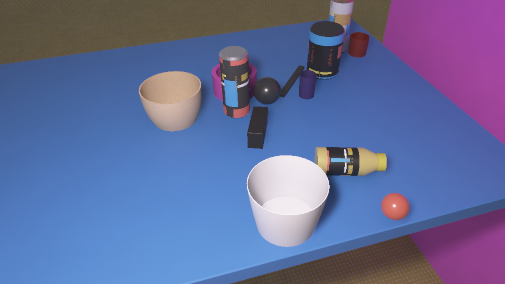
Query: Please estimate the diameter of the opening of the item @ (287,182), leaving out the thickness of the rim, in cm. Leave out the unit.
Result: 10.8
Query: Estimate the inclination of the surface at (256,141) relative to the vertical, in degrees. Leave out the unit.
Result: 0
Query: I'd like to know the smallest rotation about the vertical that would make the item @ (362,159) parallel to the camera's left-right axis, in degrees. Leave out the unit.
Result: 3
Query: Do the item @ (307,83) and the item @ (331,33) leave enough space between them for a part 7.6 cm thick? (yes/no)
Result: No.
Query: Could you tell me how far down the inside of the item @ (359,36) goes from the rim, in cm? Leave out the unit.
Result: 4.3
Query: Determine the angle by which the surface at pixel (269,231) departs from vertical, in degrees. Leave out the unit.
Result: 9
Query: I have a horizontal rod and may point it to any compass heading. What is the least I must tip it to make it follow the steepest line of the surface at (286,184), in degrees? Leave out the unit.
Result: 81
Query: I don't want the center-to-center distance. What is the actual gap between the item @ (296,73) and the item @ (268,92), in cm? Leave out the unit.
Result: 1.2
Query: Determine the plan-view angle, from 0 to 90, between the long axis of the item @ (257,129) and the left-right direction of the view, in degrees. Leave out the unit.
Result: 82
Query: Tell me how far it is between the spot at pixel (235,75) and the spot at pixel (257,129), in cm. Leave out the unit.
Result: 10.8
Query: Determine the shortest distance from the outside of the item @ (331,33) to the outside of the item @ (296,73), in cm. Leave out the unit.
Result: 0.8
